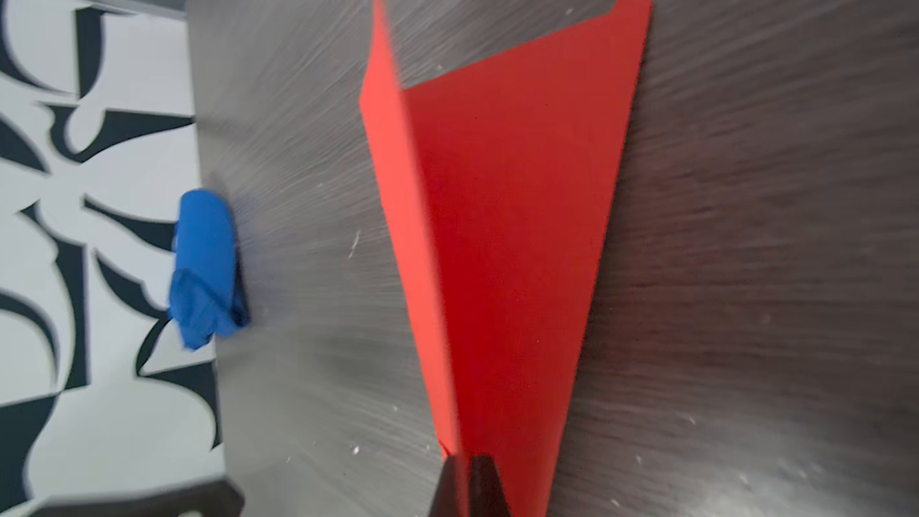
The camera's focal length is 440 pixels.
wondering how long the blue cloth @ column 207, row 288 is 15.1 cm
